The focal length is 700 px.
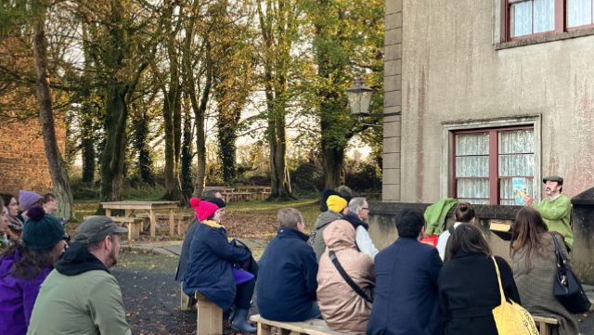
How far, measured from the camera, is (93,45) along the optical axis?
21.2 meters

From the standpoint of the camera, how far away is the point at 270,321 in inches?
249

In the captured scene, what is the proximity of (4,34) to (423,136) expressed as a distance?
11.6 m

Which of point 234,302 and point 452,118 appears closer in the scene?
point 234,302

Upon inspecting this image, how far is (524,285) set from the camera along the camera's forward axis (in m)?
6.21

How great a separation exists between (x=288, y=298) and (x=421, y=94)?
9146 mm

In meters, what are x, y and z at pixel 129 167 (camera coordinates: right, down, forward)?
(-8.91, -0.03, 38.37)

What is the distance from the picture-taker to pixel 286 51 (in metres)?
26.6

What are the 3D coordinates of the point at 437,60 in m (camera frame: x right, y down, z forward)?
(2.93, -2.23, 14.29)

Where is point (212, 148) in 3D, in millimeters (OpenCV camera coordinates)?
(-4506, -1062, 37960)

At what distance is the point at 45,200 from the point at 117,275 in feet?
11.4

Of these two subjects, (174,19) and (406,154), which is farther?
(174,19)

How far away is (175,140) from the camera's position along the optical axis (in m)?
29.8

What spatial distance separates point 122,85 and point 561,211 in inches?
650

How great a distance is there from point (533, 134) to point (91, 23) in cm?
1384

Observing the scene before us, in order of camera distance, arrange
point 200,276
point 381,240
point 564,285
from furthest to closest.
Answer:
point 381,240
point 200,276
point 564,285

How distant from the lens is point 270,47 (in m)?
27.3

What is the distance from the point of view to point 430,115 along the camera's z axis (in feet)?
47.0

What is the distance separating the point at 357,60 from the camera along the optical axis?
82.5ft

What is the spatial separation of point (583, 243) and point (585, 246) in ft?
0.18

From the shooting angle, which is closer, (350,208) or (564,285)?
(564,285)

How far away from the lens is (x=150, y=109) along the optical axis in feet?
106

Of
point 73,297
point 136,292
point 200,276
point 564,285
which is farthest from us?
point 136,292
